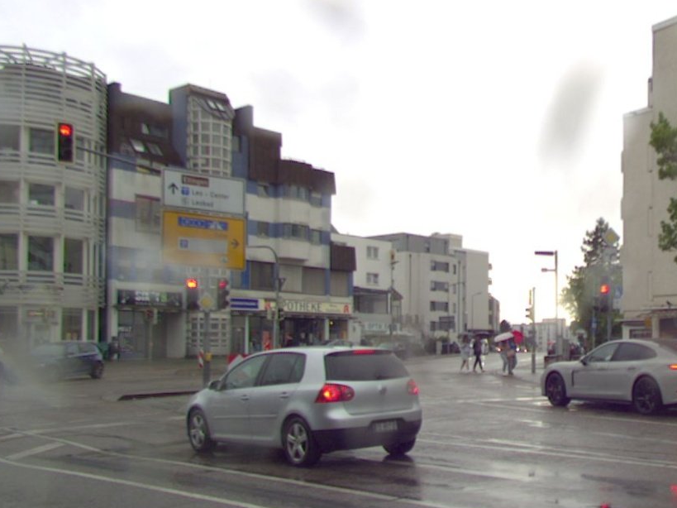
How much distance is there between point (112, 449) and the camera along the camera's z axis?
12.1 m

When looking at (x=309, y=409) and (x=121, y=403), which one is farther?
(x=121, y=403)

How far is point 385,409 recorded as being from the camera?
33.0ft

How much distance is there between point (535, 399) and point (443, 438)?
5.71 metres

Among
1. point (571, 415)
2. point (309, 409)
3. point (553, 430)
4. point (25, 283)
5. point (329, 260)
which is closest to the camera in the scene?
point (309, 409)

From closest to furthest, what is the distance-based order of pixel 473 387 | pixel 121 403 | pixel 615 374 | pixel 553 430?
1. pixel 553 430
2. pixel 615 374
3. pixel 121 403
4. pixel 473 387

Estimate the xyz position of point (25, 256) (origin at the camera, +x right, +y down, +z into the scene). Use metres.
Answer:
(-17.40, 0.38, 51.47)

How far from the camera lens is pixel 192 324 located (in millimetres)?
57947

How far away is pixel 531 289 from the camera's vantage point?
34.0m

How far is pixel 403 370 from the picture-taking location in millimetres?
10567

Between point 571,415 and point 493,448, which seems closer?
point 493,448

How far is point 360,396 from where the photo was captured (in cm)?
1003

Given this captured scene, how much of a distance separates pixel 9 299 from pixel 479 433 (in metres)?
44.3

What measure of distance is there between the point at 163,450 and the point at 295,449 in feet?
7.95

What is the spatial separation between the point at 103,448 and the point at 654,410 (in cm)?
895

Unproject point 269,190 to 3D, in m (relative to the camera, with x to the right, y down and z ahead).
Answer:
(-4.84, -4.49, 64.46)

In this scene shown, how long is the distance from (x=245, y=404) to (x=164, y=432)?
11.0ft

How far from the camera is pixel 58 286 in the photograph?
51.6m

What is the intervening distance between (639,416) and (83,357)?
24.9 m

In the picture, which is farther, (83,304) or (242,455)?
(83,304)

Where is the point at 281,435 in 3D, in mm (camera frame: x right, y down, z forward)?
(-692, 2247, 10640)

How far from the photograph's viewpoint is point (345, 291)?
68.6 meters

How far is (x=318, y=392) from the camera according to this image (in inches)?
394
